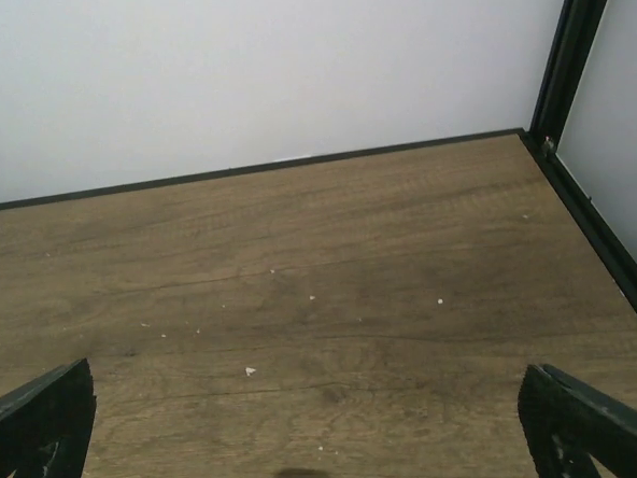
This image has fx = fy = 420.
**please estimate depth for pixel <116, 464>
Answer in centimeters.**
31.2

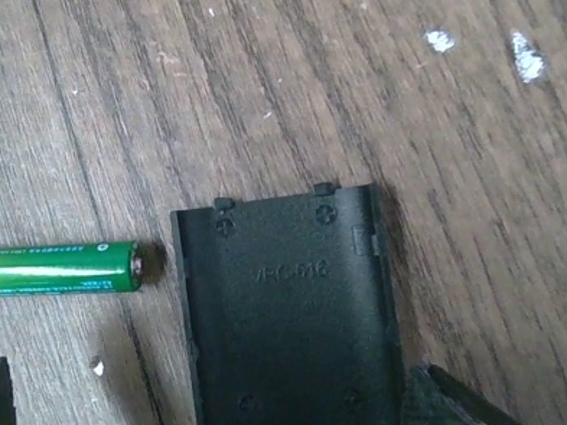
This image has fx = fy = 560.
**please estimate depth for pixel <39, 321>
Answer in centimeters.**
11.9

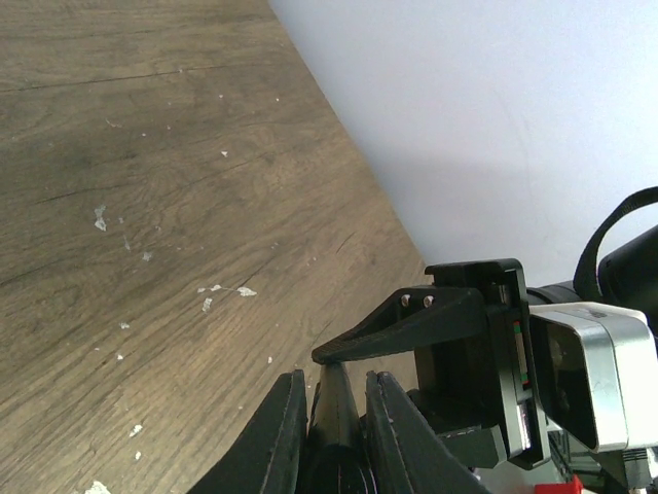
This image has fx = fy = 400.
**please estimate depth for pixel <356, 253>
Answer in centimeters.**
60.0

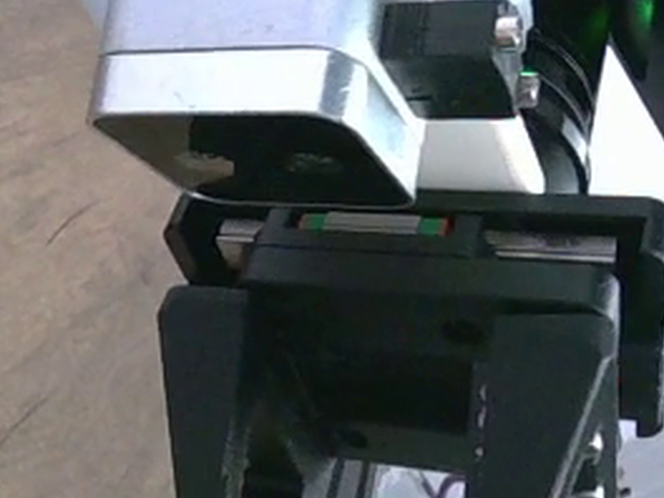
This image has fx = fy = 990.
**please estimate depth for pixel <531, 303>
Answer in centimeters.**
17.0

